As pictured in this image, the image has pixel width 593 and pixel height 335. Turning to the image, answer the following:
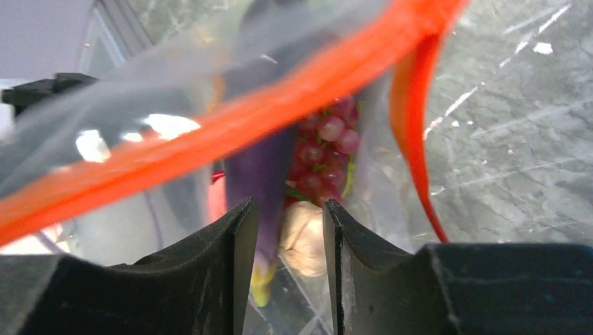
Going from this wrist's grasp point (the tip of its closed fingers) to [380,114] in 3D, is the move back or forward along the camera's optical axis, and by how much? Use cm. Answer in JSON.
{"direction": "forward", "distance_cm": 8.1}

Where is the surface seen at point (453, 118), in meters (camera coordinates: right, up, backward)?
(0.101, 0.032, -0.201)

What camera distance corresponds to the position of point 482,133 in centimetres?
19.2

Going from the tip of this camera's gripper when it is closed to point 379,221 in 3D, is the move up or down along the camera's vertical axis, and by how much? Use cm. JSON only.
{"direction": "down", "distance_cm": 2.5}

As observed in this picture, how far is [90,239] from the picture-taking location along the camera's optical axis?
24.25 inches

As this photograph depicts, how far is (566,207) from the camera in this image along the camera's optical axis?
6.69 inches

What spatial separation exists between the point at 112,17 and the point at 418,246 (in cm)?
54.8

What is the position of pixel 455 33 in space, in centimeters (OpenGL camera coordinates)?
(10.0, 8.7, -19.6)

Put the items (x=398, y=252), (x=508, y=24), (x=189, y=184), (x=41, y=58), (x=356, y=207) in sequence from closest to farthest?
(x=398, y=252) < (x=508, y=24) < (x=356, y=207) < (x=189, y=184) < (x=41, y=58)

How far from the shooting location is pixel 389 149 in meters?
0.229

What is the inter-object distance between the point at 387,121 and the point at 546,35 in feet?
0.335

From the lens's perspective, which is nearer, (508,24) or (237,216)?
(237,216)

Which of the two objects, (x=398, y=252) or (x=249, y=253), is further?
(x=249, y=253)

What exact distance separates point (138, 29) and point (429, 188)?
0.451m

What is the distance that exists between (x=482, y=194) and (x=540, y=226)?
0.113 ft

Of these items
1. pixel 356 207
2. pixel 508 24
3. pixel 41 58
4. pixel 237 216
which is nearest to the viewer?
pixel 237 216

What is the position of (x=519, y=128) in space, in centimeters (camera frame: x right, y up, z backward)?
(13.0, 2.3, -18.0)

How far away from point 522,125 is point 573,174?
3.7 centimetres

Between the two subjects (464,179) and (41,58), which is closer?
(464,179)

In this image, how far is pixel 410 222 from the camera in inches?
8.81

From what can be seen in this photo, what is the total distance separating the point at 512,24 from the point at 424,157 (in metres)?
0.094

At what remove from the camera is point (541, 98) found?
173mm

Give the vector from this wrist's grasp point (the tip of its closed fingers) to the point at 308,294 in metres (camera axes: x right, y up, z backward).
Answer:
(0.012, -0.103, -0.137)

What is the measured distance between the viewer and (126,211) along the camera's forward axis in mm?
500

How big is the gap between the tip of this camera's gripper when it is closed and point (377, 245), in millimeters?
70

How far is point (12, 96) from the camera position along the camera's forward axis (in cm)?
25.4

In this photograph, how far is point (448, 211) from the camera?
20.8cm
